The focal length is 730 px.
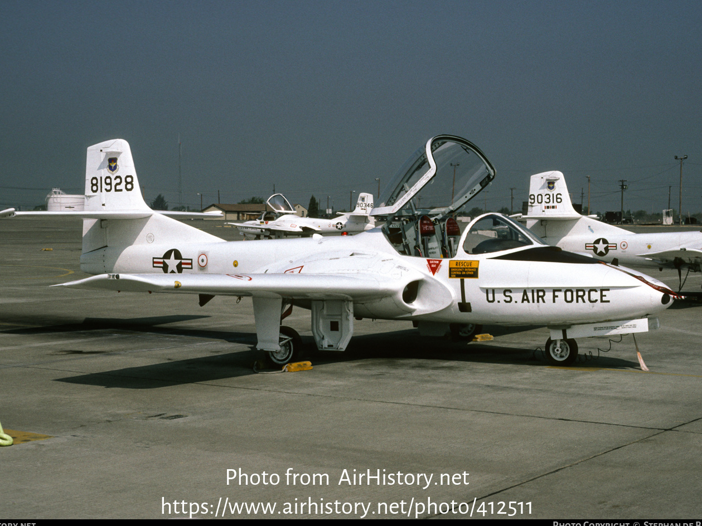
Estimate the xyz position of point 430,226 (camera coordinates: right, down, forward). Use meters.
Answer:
(1.19, -0.55, 10.90)

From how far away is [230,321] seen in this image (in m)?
15.4

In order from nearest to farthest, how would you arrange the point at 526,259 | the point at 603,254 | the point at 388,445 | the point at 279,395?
the point at 388,445, the point at 279,395, the point at 526,259, the point at 603,254

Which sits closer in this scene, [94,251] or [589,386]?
[589,386]

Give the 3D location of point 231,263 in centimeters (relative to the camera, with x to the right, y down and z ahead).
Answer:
(-201, 1, 1226)

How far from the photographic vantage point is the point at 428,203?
1104cm

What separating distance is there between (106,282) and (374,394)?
331cm

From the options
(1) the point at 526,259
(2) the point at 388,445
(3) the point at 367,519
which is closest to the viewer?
(3) the point at 367,519

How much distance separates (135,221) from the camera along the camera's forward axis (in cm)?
1322

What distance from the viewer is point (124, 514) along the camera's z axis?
4.64 metres

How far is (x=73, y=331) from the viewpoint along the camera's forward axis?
13.8m

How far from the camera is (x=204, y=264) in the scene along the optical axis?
1257 centimetres

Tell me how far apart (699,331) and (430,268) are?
21.4ft

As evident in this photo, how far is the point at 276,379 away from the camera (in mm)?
9383

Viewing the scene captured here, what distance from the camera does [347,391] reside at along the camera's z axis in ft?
28.2

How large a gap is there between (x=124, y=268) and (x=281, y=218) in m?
31.4

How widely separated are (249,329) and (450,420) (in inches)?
303

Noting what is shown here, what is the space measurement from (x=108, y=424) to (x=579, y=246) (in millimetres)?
18209

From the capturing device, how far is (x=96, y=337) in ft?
42.6

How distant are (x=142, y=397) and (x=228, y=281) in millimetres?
1713

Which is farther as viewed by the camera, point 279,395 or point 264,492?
point 279,395

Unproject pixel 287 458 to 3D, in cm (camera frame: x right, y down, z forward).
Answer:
(-51, 159, 590)

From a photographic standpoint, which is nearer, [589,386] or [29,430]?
[29,430]
